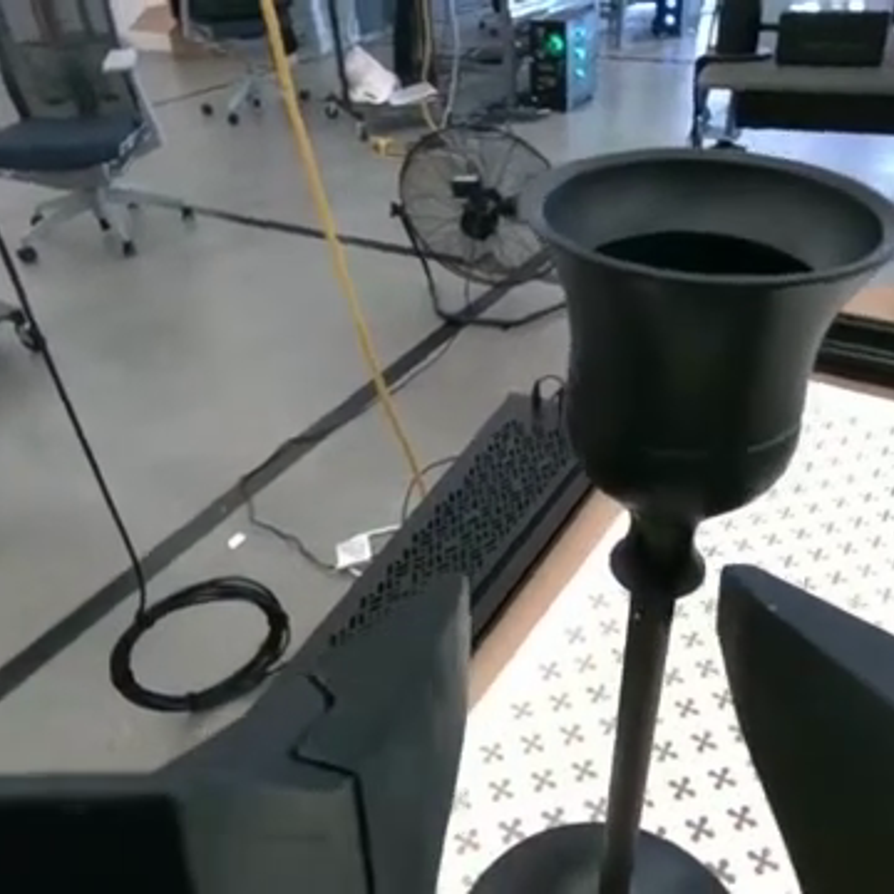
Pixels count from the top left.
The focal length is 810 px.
- Could you tell me the side and height adjustment to line the gripper up with the black candle stick holder at 718,247? [inches] Tell me briefly.
- Approximately 0.6 inches to the right and 1.8 inches up.
